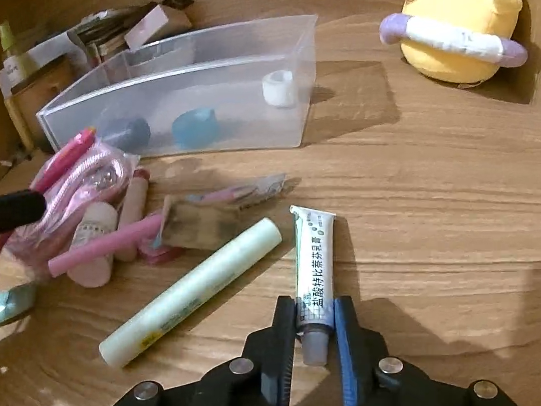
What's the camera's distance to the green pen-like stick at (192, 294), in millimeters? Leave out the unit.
132
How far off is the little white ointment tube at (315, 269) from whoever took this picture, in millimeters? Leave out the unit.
133
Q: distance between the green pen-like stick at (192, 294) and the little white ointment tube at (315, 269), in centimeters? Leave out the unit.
5.7
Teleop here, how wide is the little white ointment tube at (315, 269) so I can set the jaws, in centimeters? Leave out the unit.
1.6
